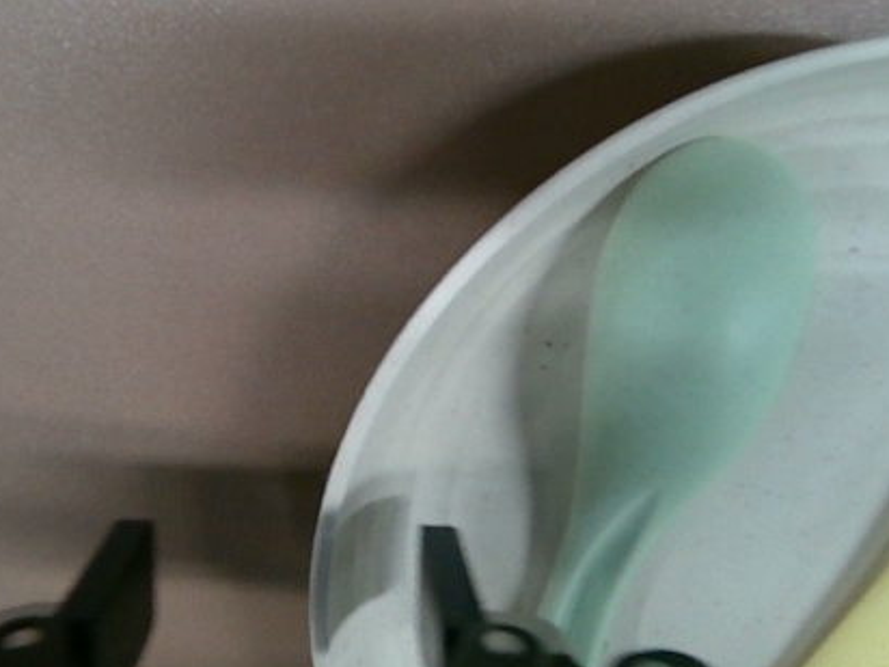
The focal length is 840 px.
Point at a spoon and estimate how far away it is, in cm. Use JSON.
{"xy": [706, 262], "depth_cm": 14.4}
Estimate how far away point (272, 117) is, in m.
0.148
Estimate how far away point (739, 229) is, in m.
0.143
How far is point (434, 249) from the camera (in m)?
0.155
